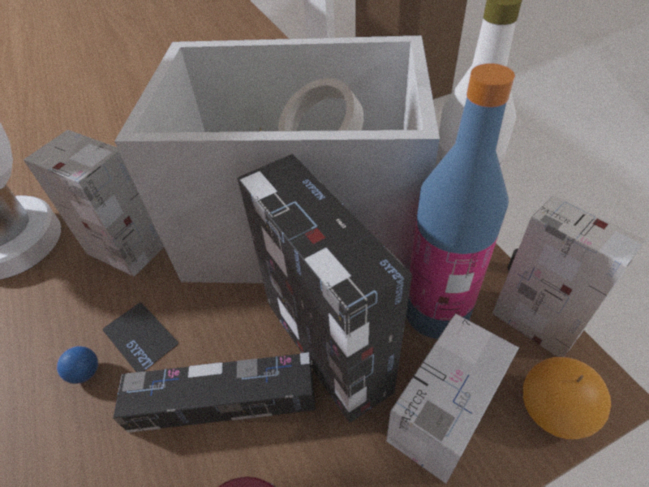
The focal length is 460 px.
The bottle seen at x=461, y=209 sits 38.2 cm from the camera.
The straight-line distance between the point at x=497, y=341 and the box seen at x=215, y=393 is 27.5 cm.
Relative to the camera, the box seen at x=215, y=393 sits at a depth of 45.5 cm.
